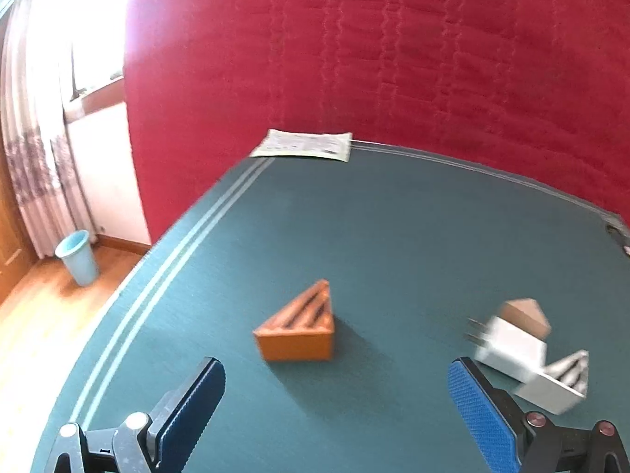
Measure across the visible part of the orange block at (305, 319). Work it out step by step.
Real size ≈ 3.7 cm
Endpoints: (266, 321), (333, 319)
Size in pixels = √((333 − 266)² + (321 − 319)²) = 67 px
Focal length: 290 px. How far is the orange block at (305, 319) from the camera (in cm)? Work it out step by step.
Distance from the camera = focal length × real size ÷ size in pixels = 290 × 3.7 ÷ 67 = 16.0 cm
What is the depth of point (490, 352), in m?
0.15
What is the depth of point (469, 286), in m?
0.22
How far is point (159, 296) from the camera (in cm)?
19.6
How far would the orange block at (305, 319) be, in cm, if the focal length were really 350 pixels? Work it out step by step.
Distance from the camera = focal length × real size ÷ size in pixels = 350 × 3.7 ÷ 67 = 19.3 cm
